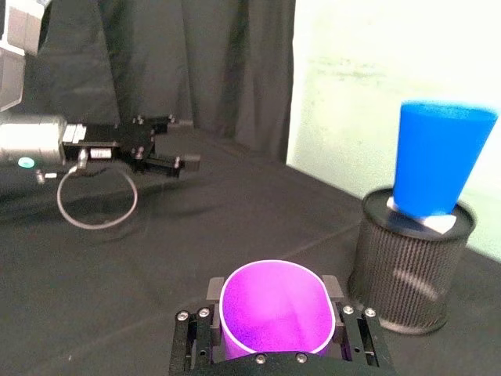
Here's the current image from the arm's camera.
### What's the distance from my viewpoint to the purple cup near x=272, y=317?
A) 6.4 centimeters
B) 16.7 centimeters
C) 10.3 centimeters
B

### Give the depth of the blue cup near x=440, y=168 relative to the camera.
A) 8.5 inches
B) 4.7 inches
A

